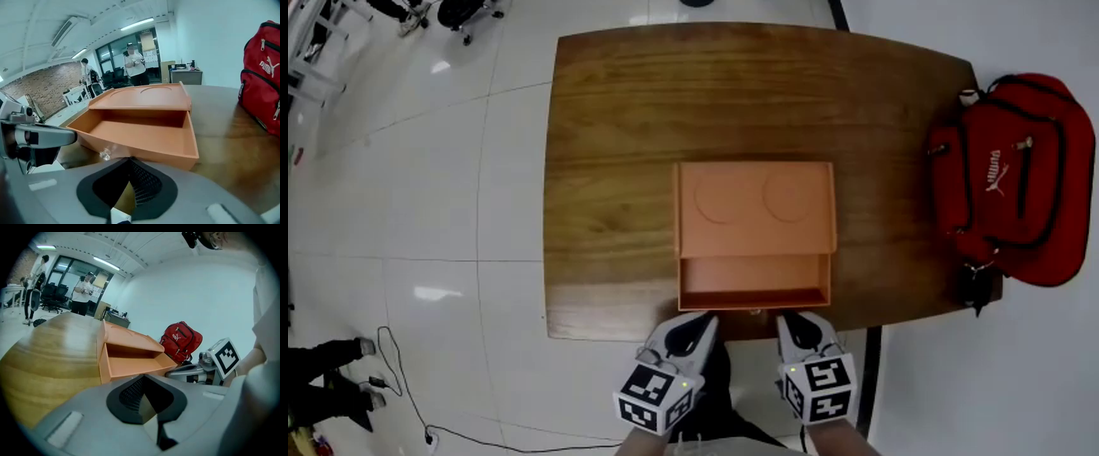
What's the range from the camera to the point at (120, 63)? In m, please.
3.96
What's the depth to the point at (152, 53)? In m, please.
3.36
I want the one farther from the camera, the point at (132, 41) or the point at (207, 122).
point at (132, 41)
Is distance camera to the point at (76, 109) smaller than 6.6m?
Yes
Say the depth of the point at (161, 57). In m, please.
3.12
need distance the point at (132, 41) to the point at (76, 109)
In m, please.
4.02
